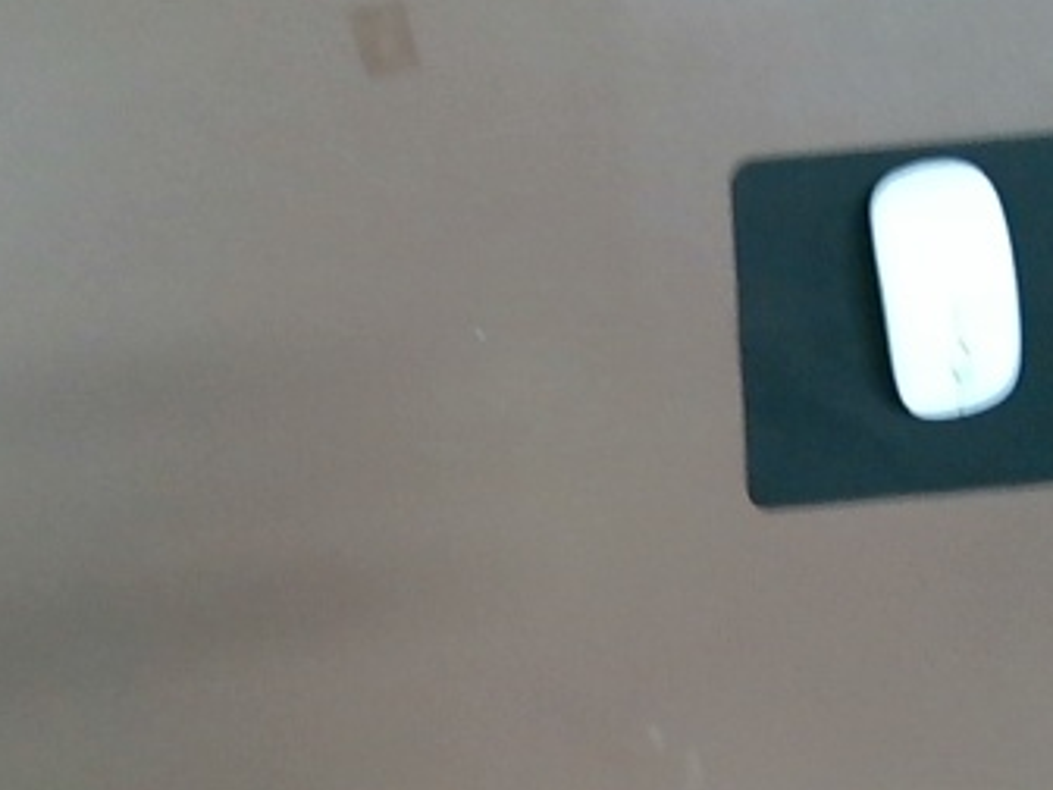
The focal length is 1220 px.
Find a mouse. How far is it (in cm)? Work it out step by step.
Location: (944, 283)
Endpoints: (929, 161), (967, 416)
Size in pixels = sqrt((967 - 929)^2 + (416 - 161)^2) = 258 px
Actual size ≈ 11.6 cm
Distance from the camera = focal length * actual size / size in pixels = 1220 * 11.6 / 258 = 54.9 cm
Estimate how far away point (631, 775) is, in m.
0.602
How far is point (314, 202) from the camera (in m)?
0.533
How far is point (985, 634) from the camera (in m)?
0.589
